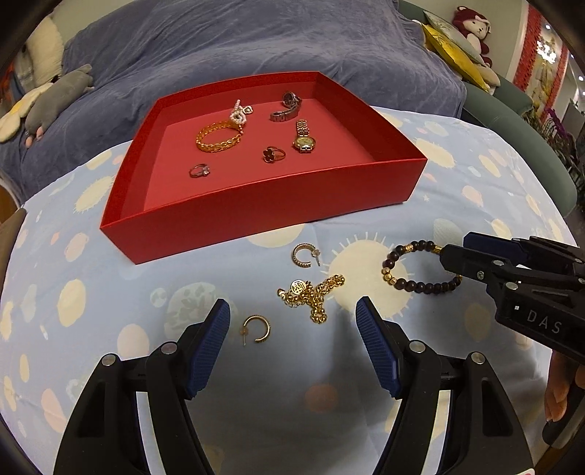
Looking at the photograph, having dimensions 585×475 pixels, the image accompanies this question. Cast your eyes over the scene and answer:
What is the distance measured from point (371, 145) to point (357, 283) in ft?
0.50

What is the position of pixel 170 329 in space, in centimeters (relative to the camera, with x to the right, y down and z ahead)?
(-8.0, 5.4, 12.4)

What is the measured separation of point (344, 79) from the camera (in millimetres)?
603

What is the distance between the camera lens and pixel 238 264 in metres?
0.15

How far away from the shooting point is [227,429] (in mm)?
94

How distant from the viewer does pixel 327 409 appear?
104 mm

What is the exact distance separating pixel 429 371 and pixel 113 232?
18.0 cm

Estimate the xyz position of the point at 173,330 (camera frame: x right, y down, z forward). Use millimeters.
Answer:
(-77, 55, 124)

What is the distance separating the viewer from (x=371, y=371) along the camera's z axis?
4.56 inches

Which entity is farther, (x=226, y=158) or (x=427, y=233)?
(x=226, y=158)

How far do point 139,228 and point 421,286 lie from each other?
0.20 meters

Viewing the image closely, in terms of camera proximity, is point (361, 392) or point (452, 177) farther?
point (452, 177)

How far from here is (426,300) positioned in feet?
0.46

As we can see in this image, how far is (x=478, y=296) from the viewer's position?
0.463ft

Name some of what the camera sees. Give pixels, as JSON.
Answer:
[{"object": "gold chain", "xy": [311, 296]}]

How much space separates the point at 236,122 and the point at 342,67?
24.40 inches

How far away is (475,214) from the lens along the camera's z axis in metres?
0.19

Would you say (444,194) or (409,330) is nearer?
(409,330)
